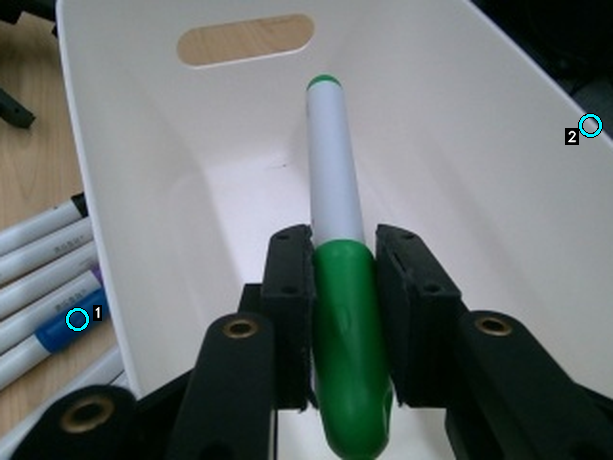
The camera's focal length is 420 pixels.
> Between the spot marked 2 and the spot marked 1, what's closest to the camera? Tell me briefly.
It looks like the spot marked 2 is nearer.
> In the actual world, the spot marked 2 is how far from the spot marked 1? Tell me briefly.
26.5 cm or so.
